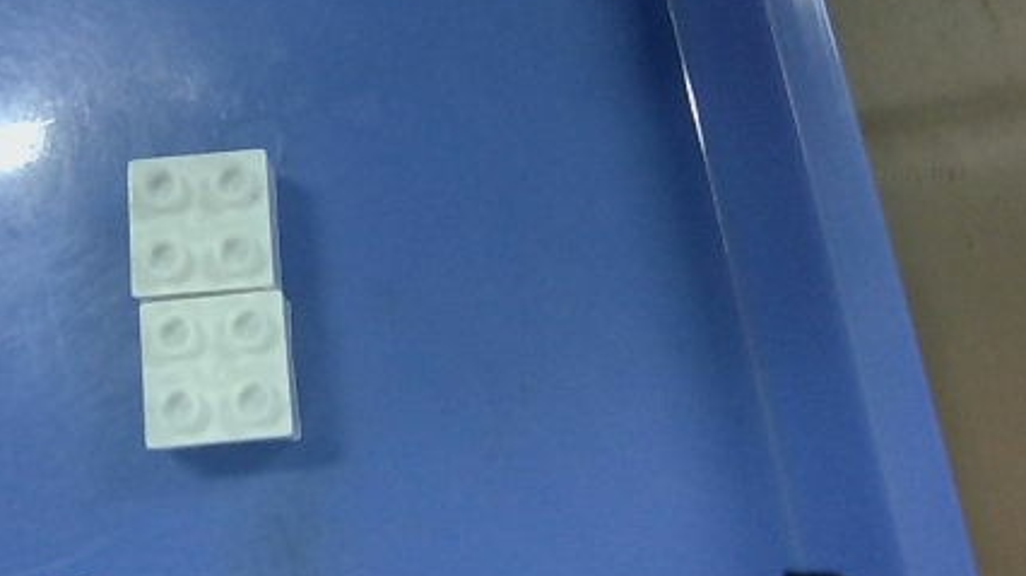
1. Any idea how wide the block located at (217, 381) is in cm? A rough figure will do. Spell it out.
Three centimetres.
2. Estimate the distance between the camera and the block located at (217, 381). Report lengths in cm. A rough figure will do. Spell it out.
Twenty-four centimetres.
